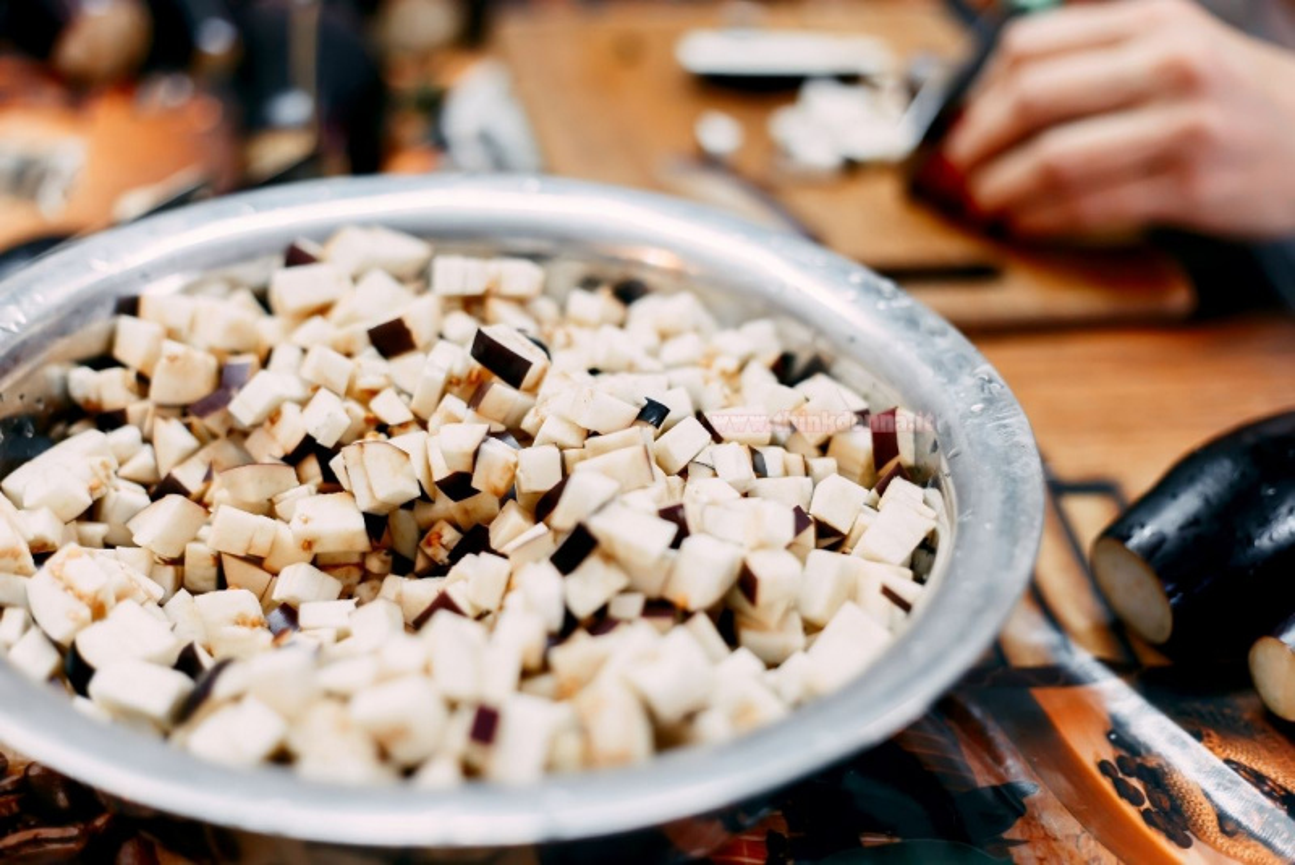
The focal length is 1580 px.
the point at (x=253, y=277) or the eggplant cube with purple skin at pixel (x=140, y=690) farther away:
point at (x=253, y=277)
camera depth of the point at (x=583, y=624) (cm):
34.1
viewer distance to the point at (x=721, y=285) (cm):
42.7
the eggplant cube with purple skin at pixel (x=140, y=690) → the point at (x=18, y=556) length (cm):
5.2
3D distance between the point at (x=583, y=624) and the point at (x=253, y=277) (cm):
14.7
viewer distance to the point at (x=18, y=556) (cm):
34.7
